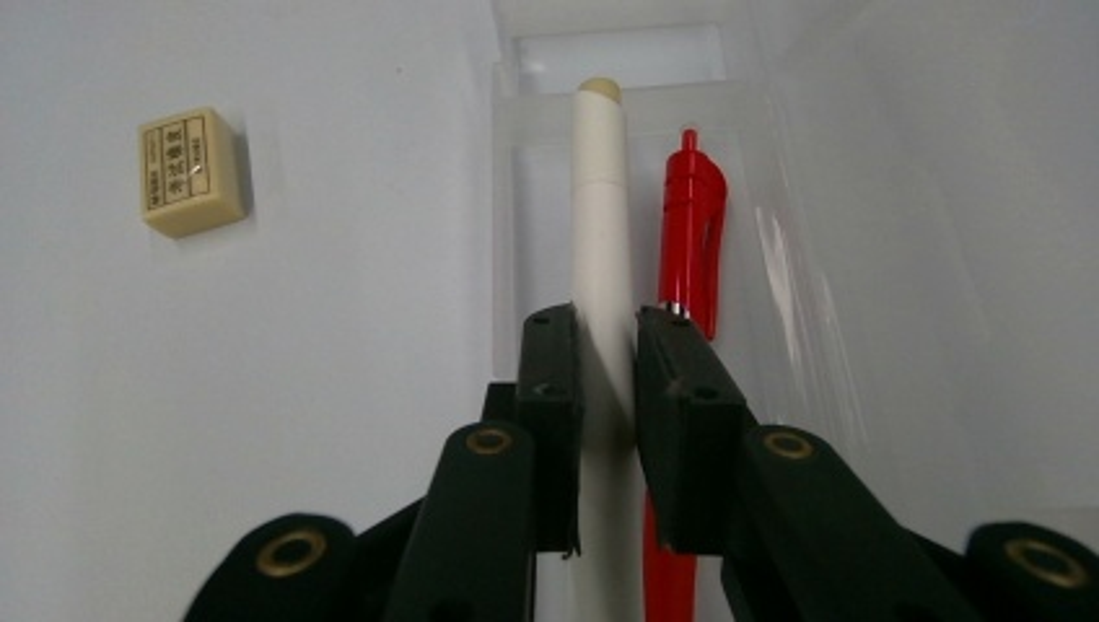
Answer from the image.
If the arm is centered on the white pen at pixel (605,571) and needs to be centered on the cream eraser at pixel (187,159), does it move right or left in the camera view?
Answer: Left.
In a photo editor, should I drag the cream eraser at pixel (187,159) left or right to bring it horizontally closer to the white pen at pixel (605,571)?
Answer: Right.
